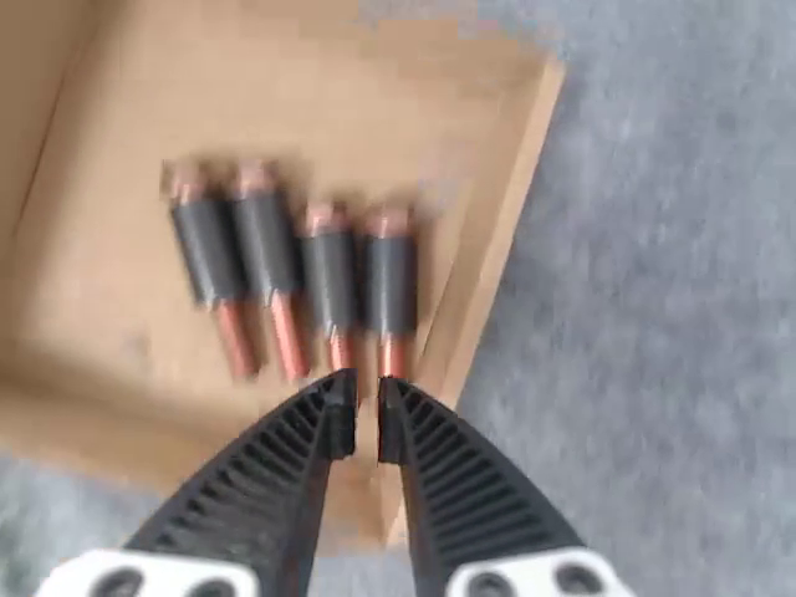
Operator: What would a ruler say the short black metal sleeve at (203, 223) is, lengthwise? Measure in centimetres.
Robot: 3.0 cm
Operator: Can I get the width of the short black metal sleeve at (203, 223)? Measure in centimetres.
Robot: 1.6 cm
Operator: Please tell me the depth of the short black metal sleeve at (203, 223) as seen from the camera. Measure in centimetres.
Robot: 17.0 cm
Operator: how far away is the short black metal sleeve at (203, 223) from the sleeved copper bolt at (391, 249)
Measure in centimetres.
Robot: 5.7 cm
